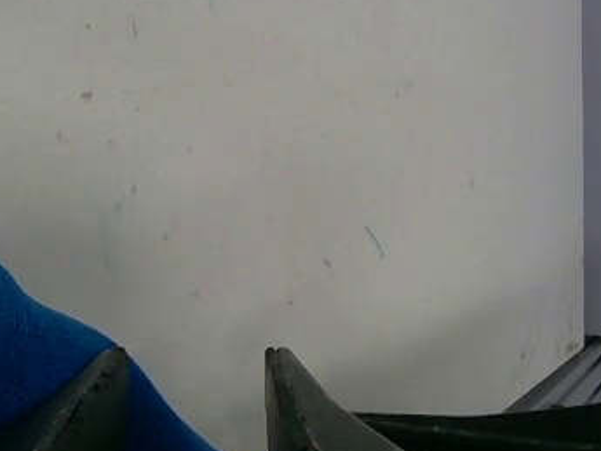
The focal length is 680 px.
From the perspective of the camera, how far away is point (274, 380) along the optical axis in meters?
0.122

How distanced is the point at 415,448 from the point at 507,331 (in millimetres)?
336

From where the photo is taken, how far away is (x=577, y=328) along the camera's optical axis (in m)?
0.685

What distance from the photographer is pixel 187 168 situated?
227mm

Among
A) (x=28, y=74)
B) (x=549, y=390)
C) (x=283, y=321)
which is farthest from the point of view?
(x=549, y=390)

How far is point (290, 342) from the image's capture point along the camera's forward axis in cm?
27.6

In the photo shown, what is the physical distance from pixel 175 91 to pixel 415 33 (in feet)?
0.639

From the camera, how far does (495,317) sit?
48.3cm

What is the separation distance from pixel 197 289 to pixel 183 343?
0.019 metres

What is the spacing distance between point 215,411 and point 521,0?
0.429m

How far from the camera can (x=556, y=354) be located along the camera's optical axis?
2.025 feet

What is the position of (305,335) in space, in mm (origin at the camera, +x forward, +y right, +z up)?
(285, 2, -46)

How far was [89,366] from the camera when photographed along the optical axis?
0.420ft

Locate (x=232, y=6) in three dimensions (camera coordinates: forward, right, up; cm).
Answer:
(24.7, -2.5, 8.0)

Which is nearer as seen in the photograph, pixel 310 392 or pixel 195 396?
pixel 310 392

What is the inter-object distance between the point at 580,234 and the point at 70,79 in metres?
0.606

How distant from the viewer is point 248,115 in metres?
0.254

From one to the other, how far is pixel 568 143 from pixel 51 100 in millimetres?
563

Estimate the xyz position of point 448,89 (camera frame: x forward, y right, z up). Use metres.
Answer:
(0.414, 0.087, 0.080)

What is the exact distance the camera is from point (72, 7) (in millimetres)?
187

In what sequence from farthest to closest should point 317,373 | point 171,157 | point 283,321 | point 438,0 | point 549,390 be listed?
point 549,390 → point 438,0 → point 317,373 → point 283,321 → point 171,157

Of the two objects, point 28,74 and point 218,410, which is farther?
point 218,410

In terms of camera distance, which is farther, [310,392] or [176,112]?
[176,112]
